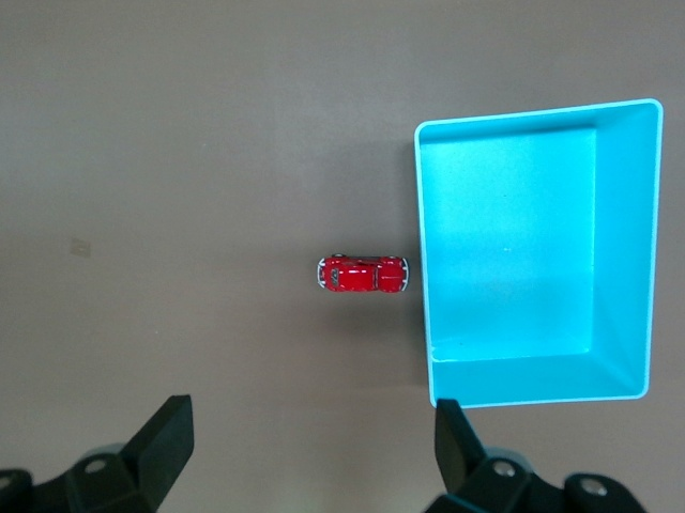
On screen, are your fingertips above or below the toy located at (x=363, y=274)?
below
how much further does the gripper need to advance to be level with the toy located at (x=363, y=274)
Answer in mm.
348 mm
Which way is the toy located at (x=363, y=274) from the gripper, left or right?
right
